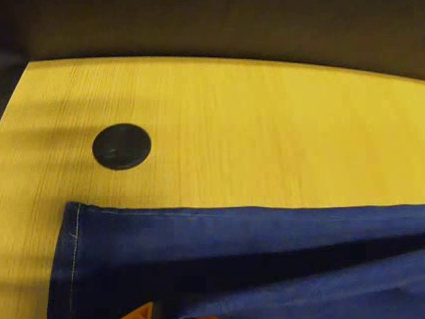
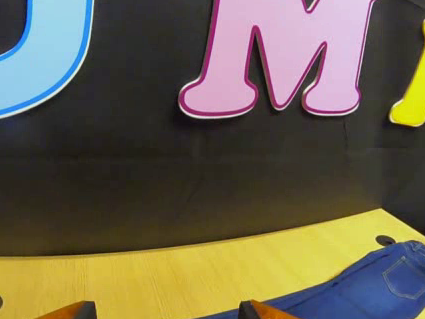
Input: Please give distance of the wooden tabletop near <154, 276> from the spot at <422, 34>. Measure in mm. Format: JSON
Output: {"value_mm": 735}
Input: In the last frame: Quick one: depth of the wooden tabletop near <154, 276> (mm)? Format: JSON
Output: {"value_mm": 509}
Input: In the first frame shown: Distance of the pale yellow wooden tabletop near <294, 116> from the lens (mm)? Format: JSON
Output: {"value_mm": 326}
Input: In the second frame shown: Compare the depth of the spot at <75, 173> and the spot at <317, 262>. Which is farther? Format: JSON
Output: {"value": "spot at <317, 262>"}
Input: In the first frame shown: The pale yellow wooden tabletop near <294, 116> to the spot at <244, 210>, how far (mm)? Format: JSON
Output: {"value_mm": 133}
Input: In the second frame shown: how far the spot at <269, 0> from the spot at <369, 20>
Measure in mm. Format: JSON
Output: {"value_mm": 205}
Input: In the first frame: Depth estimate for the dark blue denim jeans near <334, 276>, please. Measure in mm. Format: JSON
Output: {"value_mm": 229}
